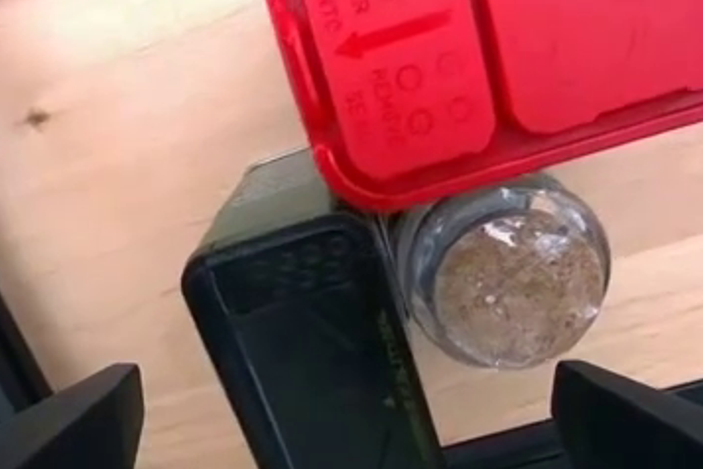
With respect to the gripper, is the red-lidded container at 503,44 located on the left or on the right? Easy: right.
